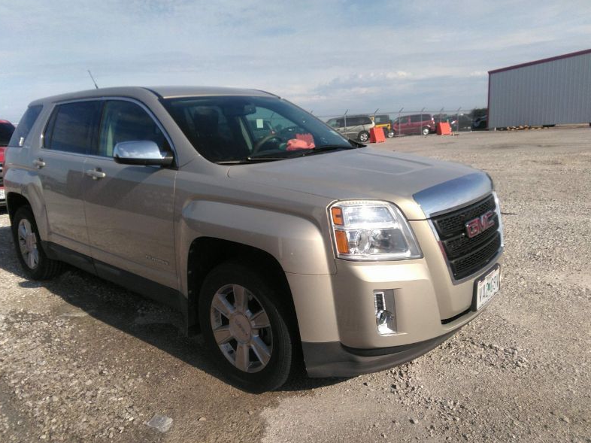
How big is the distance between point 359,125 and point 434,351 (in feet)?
104

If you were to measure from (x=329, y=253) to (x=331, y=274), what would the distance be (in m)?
0.10

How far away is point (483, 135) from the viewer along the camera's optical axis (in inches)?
1187

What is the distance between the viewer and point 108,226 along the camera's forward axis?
3803 mm

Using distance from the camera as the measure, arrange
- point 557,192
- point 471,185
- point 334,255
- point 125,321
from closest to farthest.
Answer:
point 334,255
point 471,185
point 125,321
point 557,192

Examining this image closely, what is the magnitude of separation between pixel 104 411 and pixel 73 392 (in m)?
0.34

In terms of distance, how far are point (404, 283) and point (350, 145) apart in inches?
71.4

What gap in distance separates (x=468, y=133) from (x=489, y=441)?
117 feet

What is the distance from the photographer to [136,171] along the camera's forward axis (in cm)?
348

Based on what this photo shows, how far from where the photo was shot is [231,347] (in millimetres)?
3124

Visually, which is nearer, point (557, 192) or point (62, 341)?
point (62, 341)

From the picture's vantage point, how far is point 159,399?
299cm

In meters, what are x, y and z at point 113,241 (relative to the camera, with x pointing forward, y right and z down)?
(3.80, -1.38, 0.15)

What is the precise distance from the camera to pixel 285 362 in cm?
275

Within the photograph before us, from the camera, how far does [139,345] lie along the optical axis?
12.2 ft

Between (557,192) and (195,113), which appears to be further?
(557,192)

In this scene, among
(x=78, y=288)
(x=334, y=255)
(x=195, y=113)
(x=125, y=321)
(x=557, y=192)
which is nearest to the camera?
(x=334, y=255)

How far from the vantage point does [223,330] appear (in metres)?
3.10

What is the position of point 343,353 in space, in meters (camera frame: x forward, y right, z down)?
(2.57, 0.25, 0.68)

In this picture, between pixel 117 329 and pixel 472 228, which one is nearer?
pixel 472 228

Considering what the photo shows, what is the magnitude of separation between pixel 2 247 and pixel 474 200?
6.28m

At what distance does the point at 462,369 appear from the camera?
3.16m

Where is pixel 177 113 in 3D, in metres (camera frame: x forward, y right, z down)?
(3.48, -0.81, -0.75)
